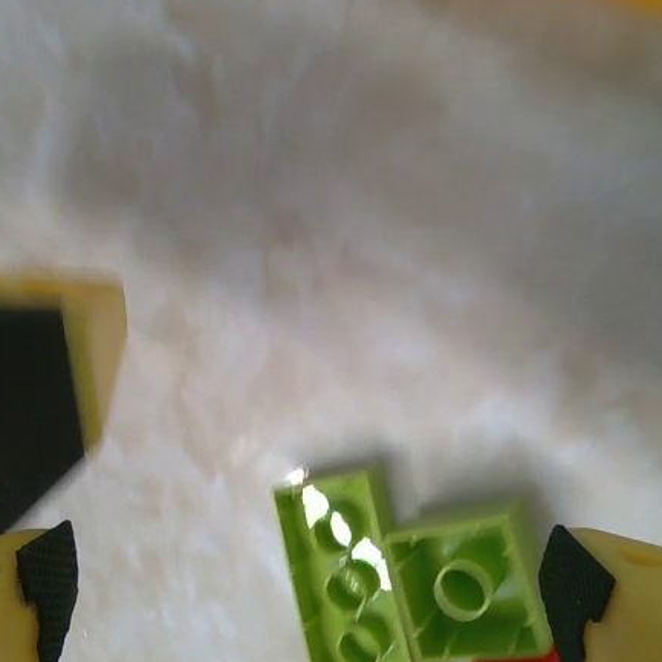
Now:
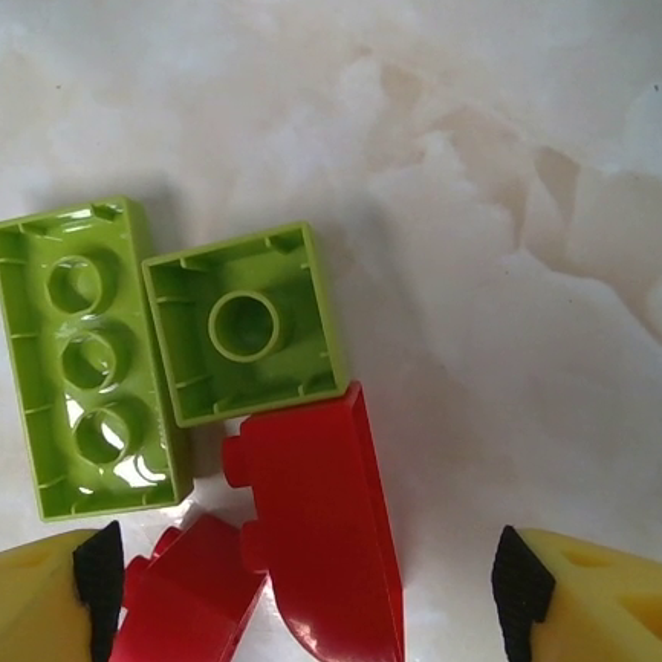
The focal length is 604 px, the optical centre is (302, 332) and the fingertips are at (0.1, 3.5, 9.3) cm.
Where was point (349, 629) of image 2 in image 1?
out of view
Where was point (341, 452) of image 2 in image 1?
out of view
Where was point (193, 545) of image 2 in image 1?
out of view
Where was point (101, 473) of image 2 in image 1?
out of view
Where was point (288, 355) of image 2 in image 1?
[499, 610]
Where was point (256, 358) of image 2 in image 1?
[473, 618]
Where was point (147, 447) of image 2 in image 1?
[394, 660]
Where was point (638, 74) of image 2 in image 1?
out of view
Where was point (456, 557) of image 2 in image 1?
out of view
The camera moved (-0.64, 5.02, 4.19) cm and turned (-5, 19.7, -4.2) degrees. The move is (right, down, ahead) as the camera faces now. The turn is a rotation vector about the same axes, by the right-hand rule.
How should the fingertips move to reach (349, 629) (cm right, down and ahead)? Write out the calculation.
Same point in image 1: out of view, so can't triangulate
Depth by eye ~ 10.0 cm
Right of the camera = (x - centre x) * depth / focal length = (349 - 302) * 10.0 / 604 = 0.8 cm
Down from the camera = (y - centre y) * depth / focal length = (629 - 332) * 10.0 / 604 = 4.9 cm
From the fingertips = (right, down, depth) - fingertips = (0.8, 4.9, 10.0) - (0.1, 3.5, 9.3) = (0.7, 1.4, 0.7) cm
Between the fingers? maybe
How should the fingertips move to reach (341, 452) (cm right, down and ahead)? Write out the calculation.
Same point in image 1: out of view, so can't triangulate
Depth by eye ~ 9.9 cm
Right of the camera = (x - centre x) * depth / focal length = (341 - 302) * 9.9 / 604 = 0.6 cm
Down from the camera = (y - centre y) * depth / focal length = (452 - 332) * 9.9 / 604 = 2.0 cm
From the fingertips = (right, down, depth) - fingertips = (0.6, 2.0, 9.9) - (0.1, 3.5, 9.3) = (0.5, -1.5, 0.6) cm
Between the fingers? maybe
